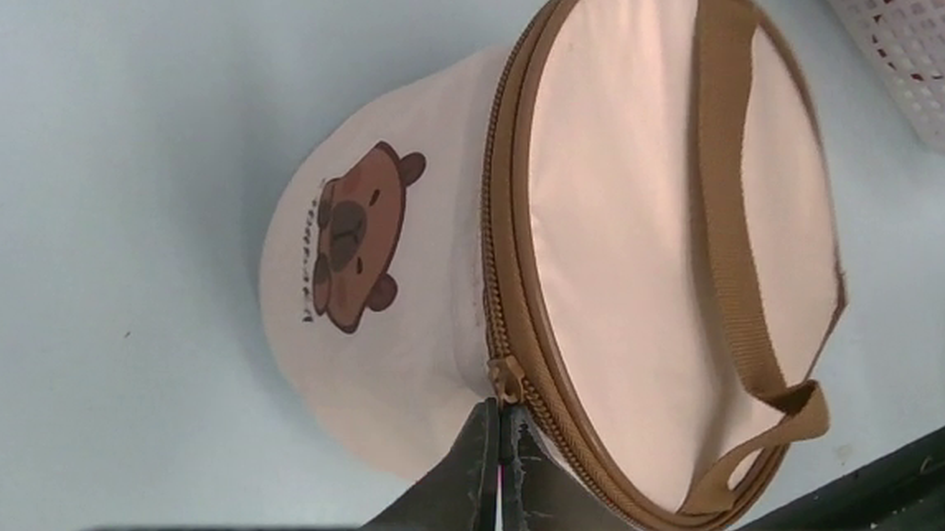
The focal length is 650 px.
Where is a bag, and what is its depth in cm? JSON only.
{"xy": [576, 225], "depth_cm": 15.2}
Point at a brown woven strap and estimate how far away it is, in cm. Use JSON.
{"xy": [726, 22], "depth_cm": 18.4}
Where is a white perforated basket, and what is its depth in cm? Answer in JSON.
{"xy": [921, 5], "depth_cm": 32.6}
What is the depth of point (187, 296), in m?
0.287
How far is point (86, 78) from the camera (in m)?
0.267
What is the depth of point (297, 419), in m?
0.307
